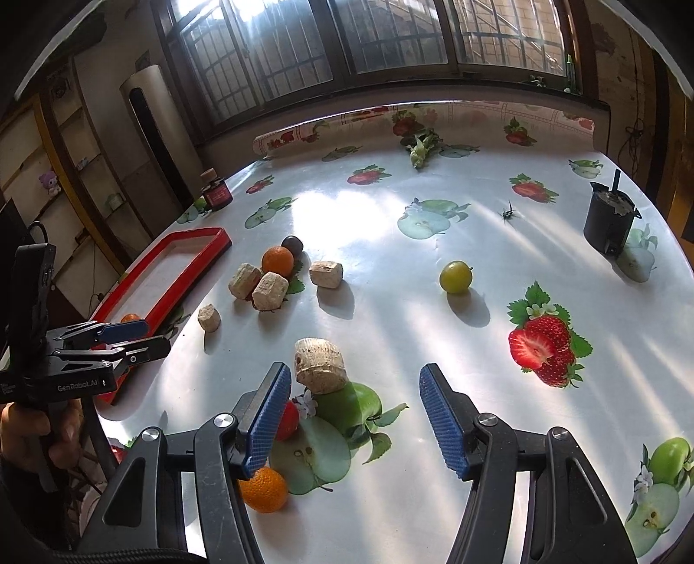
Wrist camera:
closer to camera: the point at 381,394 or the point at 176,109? the point at 381,394
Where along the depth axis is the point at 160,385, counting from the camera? 22.1 centimeters
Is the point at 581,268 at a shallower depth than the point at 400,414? no
